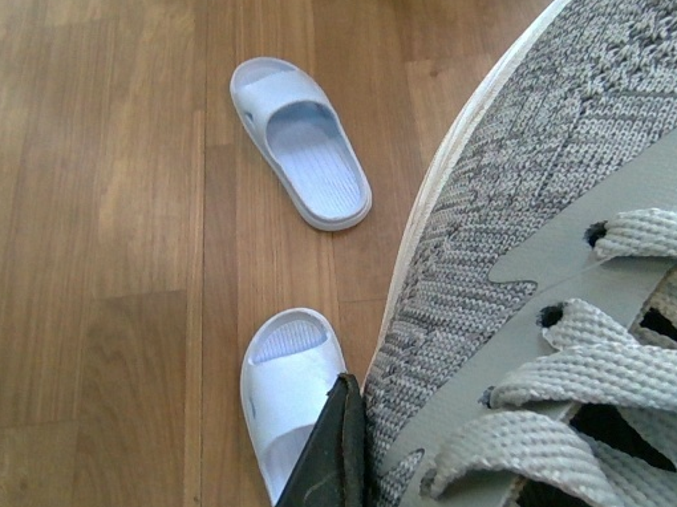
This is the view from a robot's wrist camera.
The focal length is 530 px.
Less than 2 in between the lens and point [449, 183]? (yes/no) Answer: No.
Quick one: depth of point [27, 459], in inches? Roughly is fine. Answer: About 21 in.
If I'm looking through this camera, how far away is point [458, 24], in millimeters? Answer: Roughly 695 mm from the viewpoint.
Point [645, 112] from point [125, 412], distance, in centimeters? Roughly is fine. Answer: Best guess: 56 cm.
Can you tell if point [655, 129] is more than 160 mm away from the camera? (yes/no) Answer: No.
